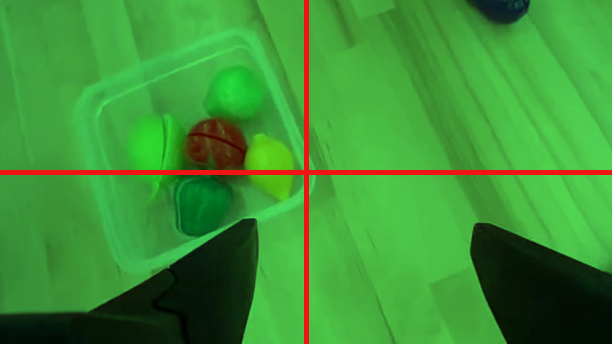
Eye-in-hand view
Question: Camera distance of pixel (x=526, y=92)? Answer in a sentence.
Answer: I'd say 368mm.

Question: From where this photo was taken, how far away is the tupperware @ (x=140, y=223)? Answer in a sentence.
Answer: It's roughly 378mm from the lens.

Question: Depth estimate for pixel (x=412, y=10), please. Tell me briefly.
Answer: Roughly 403mm.

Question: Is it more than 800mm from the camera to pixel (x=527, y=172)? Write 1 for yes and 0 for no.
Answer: 0

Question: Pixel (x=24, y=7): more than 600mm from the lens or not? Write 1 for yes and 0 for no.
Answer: 0

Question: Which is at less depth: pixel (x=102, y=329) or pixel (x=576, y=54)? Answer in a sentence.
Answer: That's pixel (x=102, y=329).

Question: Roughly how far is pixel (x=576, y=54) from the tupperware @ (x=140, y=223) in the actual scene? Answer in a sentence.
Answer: It comes to 461mm.

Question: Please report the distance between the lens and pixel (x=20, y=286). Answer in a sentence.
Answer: It's roughly 377mm from the lens.

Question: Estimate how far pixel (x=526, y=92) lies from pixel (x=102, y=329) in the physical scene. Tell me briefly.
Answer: 415mm or so.

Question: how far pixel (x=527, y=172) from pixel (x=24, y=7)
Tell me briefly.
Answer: Around 573mm, point to point.

